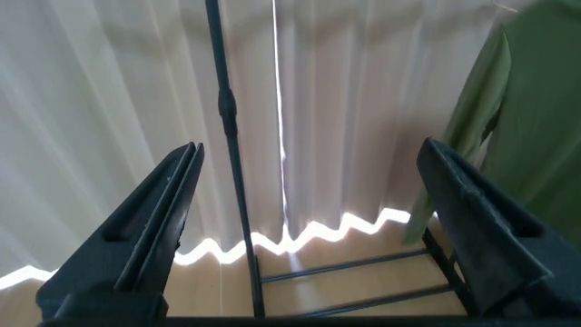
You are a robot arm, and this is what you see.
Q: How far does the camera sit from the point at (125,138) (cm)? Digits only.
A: 84.6
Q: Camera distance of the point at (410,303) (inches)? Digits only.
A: 41.3
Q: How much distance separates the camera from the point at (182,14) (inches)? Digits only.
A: 25.3
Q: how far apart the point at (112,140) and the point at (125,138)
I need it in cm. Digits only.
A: 4.8
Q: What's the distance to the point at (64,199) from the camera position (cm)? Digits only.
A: 92.2
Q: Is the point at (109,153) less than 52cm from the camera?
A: no
